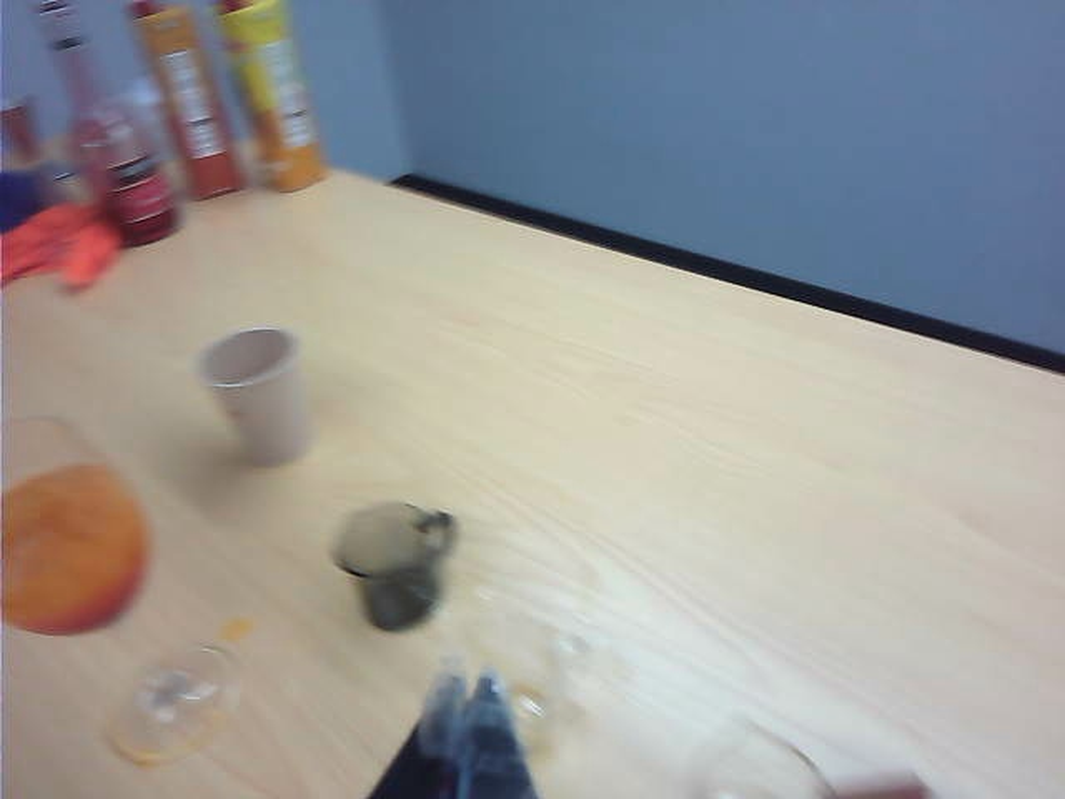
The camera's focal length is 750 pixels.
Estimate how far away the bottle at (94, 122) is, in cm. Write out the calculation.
Real size ≈ 6.8 cm
Endpoints: (71, 135), (124, 108)
Apparent size = √((124 - 71)² + (135 - 108)²) = 59 px
Depth = focal length · real size / apparent size = 750 · 6.8 / 59 = 86.4 cm
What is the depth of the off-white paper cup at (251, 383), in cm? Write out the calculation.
Real size ≈ 10.7 cm
Endpoints: (244, 330), (264, 465)
Apparent size = √((264 - 244)² + (465 - 330)²) = 136 px
Depth = focal length · real size / apparent size = 750 · 10.7 / 136 = 59.0 cm
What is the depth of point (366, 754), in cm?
42.1
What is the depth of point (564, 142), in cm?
226.1
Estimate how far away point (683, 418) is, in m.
0.61
